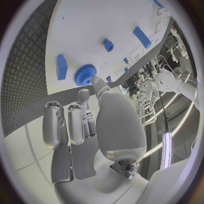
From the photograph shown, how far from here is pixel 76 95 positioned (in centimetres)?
23.9

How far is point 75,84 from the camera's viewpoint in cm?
16.1

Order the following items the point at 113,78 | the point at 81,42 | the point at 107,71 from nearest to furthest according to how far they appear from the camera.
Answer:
1. the point at 81,42
2. the point at 107,71
3. the point at 113,78

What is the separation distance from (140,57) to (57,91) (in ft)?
1.312

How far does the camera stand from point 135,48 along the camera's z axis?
144mm

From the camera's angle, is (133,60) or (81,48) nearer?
(81,48)

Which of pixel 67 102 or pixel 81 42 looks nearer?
pixel 81 42

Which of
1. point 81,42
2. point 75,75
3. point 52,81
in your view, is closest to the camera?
point 81,42

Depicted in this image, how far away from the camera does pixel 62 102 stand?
0.213m

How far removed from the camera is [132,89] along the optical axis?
182.3 centimetres

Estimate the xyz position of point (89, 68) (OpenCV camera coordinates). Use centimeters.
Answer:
(-2.4, -6.1, 11.8)

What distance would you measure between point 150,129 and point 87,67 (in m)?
3.523

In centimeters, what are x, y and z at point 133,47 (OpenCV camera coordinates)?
(10.9, -14.6, 13.8)

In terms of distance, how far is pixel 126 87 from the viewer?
198.5 centimetres

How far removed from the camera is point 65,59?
7.8 centimetres

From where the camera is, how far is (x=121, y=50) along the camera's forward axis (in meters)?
0.131

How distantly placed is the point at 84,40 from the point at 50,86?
0.348ft

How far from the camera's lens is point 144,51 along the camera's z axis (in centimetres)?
18.1

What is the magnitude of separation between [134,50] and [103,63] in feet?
0.406

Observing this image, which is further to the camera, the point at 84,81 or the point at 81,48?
the point at 84,81

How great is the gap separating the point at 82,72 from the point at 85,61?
0.072ft

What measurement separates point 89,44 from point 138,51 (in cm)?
19.7

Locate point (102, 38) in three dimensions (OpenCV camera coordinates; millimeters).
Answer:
(5, -87, 75)
